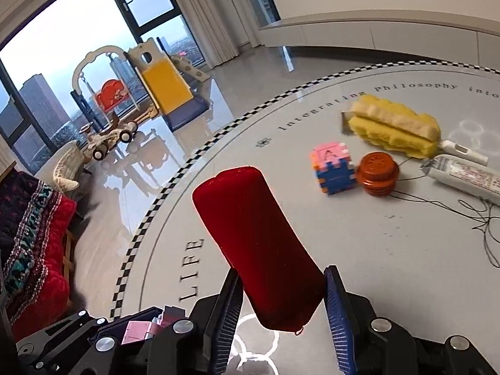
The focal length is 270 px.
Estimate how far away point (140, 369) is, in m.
0.063
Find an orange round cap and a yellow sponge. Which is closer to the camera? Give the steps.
Orange round cap: pixel (378, 172), depth ≈ 23.4 cm
Yellow sponge: pixel (391, 121), depth ≈ 26.0 cm
Compare the depths: 23.4 < 26.0
Answer: orange round cap
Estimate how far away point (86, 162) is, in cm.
210.6
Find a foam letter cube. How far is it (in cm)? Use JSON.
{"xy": [332, 170], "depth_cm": 25.9}
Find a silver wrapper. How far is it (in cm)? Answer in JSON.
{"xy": [483, 182], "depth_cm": 19.1}
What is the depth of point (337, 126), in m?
0.365
